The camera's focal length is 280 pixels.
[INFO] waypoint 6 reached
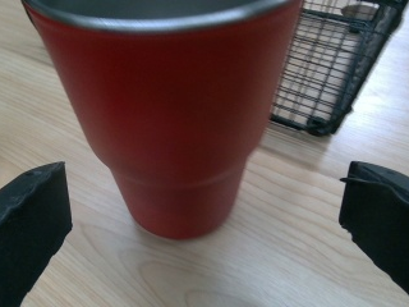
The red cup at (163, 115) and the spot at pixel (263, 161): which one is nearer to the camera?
The red cup at (163, 115)

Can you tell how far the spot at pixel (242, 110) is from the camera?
3.4 inches

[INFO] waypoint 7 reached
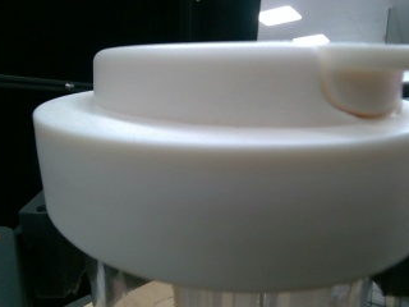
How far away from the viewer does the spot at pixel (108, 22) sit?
44.9 inches

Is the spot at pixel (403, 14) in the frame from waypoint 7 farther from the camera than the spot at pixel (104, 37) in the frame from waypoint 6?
Yes

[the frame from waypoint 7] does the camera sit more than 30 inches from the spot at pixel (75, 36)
Yes

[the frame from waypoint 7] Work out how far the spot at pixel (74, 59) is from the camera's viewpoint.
40.6 inches

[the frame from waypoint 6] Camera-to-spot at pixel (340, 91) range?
9.8 inches

